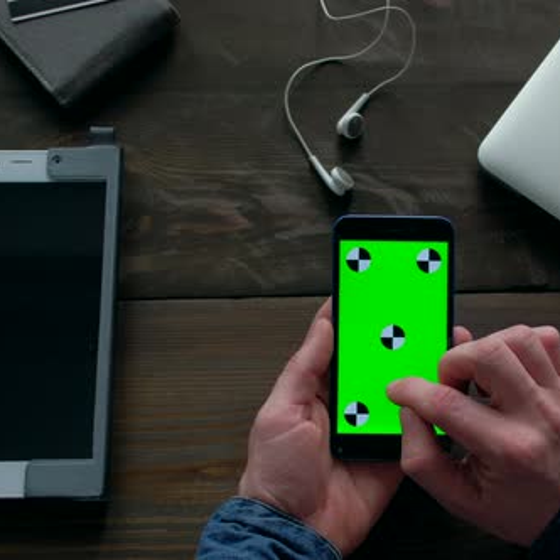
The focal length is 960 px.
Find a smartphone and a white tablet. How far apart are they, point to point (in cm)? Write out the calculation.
Smartphone: at (385, 323), depth ≈ 53.5 cm
White tablet: at (10, 324), depth ≈ 54.4 cm
Gap in the image plane ≈ 21.2 cm
Depth gap = 54.4 - 53.5 = 0.9 cm
Total distance = √(gap in the image plane² + depth gap²) = √(21.2² + 0.9²) = 21.2 cm
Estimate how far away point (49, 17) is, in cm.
56.0
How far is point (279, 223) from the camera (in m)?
0.58
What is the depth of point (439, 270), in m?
0.54
